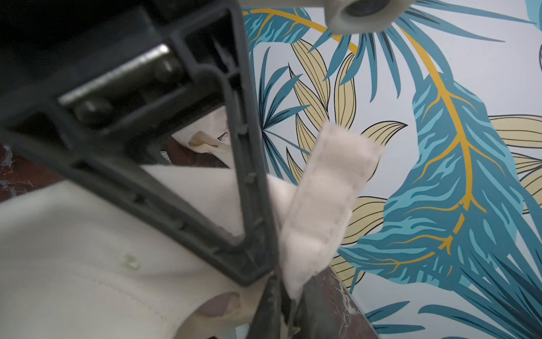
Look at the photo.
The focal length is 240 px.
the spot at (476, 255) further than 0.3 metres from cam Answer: yes
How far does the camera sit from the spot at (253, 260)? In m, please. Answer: 0.085 metres
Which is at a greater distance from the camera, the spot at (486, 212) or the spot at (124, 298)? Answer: the spot at (486, 212)
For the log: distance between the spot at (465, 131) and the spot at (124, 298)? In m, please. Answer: 0.563 metres
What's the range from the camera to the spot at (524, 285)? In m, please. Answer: 0.416 metres
